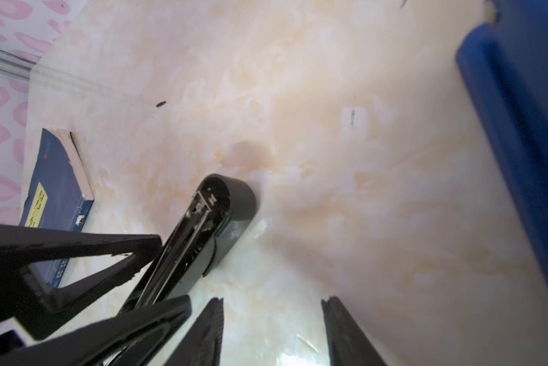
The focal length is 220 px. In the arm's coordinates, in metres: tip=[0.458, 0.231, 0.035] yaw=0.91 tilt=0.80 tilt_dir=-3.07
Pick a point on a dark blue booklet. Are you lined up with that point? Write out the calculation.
Dark blue booklet: pixel (59, 200)
Spot straight below the gripper: (296, 292)
Offset right in the image ≈ -0.327 m
Offset up in the image ≈ 0.047 m
Image right, in the arm's axes = (cos(yaw), sin(yaw)) = (cos(0.91), sin(0.91)) = (0.614, 0.790)
Image up, in the arm's axes = (-sin(yaw), cos(yaw)) = (-0.790, 0.614)
Move = offset right × image right + offset up × image up = -0.327 × (0.614, 0.790) + 0.047 × (-0.790, 0.614) = (-0.238, -0.229) m
Target = tip + move = (0.458, 0.231) + (-0.238, -0.229) = (0.220, 0.002) m
Length of the move = √((-0.238)² + (-0.229)²) = 0.330 m
Lined up (within 0.02 m)? 0.330 ≥ 0.02, so no
